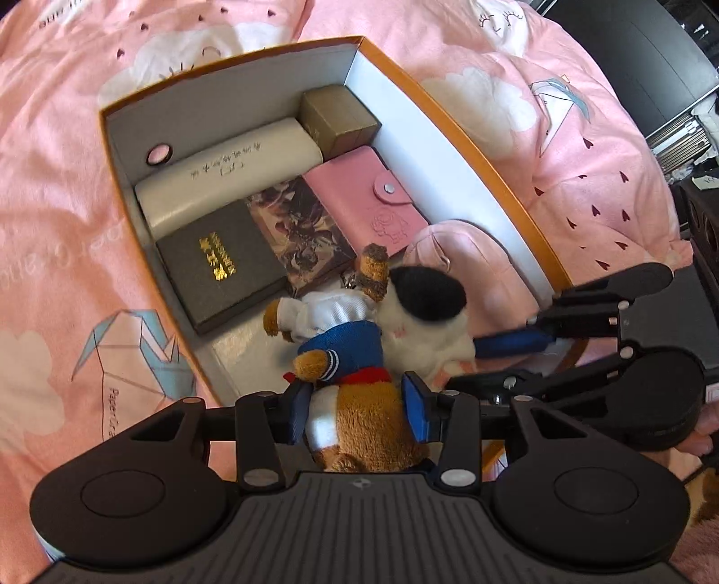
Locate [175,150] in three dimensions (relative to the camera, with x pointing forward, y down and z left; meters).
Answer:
(0.219, -0.119, 0.147)

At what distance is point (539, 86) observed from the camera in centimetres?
32.7

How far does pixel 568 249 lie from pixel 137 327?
0.388m

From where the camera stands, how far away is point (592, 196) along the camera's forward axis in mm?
303

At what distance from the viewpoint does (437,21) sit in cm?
30.8

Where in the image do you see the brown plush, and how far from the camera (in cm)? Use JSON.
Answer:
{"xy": [359, 422], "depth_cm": 12.2}

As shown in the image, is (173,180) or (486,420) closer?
(486,420)

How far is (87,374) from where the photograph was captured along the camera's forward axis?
178 millimetres

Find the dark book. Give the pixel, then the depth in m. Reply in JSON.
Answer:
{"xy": [215, 260], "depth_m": 0.215}

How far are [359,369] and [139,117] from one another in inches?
8.43

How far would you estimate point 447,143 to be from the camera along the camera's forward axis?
0.225 metres

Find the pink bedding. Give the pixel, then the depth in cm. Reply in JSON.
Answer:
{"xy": [90, 148], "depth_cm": 20.4}

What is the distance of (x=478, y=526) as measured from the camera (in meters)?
0.046

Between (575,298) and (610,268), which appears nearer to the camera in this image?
(575,298)

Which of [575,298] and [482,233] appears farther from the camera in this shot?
[482,233]

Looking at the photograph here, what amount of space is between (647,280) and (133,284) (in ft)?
1.151

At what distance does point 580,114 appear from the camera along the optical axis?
0.305 m

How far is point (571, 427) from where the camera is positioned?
71mm

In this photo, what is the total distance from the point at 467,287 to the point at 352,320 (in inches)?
4.11

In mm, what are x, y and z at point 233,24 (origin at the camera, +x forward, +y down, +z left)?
(285, -337, 156)
